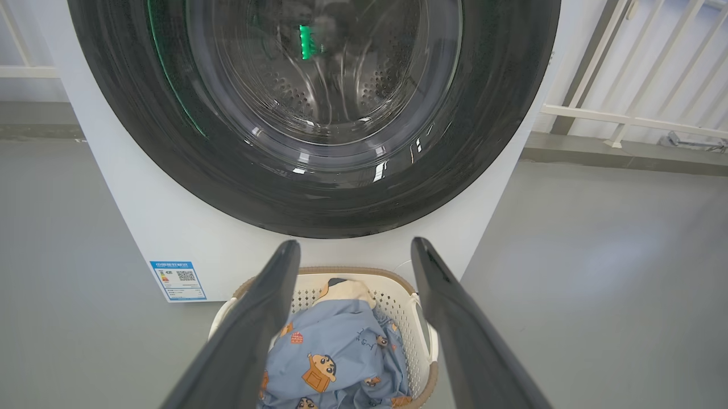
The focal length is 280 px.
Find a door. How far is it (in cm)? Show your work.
Position in the image: (483, 142)
Edge pixels: (119, 119), (522, 119)
Size in the image = 522 - 119 = 403 px
Real size ≈ 45.0 cm
Distance from the camera = focal length * real size / size in the image = 280 * 45.0 / 403 = 31.3 cm
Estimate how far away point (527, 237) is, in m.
0.80
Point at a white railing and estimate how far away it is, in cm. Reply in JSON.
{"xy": [637, 120], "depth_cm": 126.2}
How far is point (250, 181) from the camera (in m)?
0.35
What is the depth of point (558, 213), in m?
0.93
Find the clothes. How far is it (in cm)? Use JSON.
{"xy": [341, 347], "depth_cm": 38.8}
